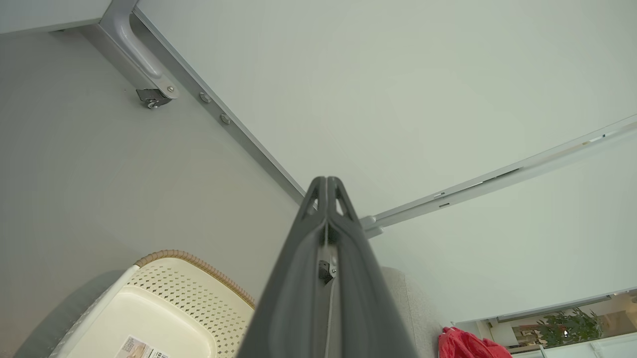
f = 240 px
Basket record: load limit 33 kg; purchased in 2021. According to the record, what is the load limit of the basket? 33 kg
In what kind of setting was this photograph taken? Indoors, beside plain pale panels
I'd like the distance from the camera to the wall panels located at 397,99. approximately 0.615 metres
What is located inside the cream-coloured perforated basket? A white label with printing on it is inside the basket.
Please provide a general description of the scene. A grey two-fingered gripper extends into the centre of the view, in front of large pale panels with metal rails and a hinged bracket. A cream perforated basket stands at the lower left, while a red, fabric-like item and some green foliage appear at the lower right.
